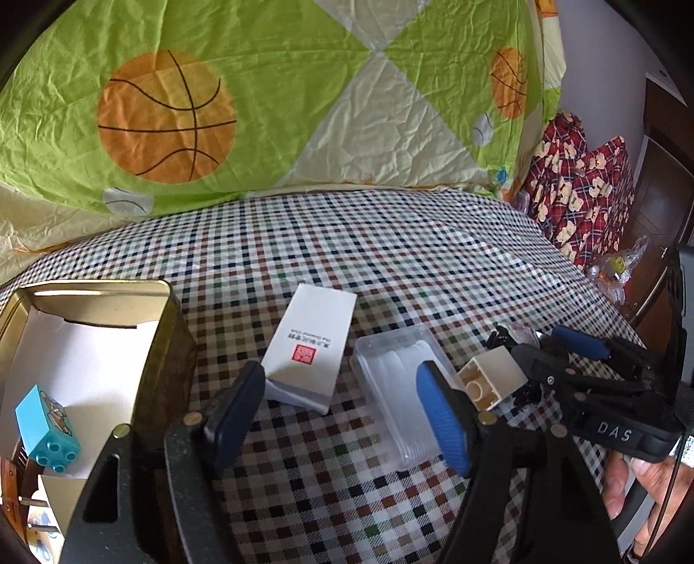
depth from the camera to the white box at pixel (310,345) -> About 5.5 inches
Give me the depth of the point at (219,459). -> About 2.4 inches
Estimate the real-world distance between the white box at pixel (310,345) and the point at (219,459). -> About 3.3 inches
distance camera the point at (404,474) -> About 4.6 inches
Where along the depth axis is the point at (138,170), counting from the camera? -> About 7.8 inches
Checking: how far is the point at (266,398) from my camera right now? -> About 5.6 inches
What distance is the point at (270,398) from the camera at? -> About 5.5 inches
